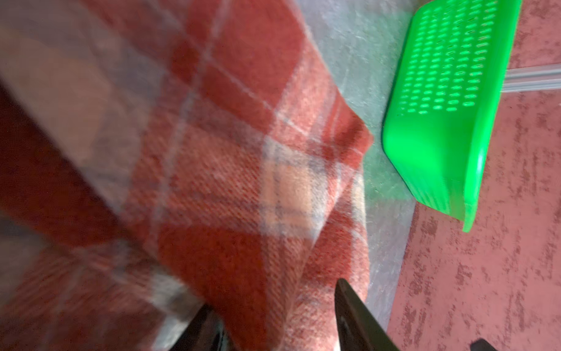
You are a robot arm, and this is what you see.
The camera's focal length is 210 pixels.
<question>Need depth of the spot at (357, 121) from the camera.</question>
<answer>Depth: 154 mm.</answer>
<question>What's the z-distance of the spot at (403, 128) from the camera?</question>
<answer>Close to 233 mm.</answer>
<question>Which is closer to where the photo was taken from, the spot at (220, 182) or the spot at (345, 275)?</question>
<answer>The nearer one is the spot at (220, 182).</answer>
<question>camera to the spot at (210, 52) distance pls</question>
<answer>68 mm.</answer>
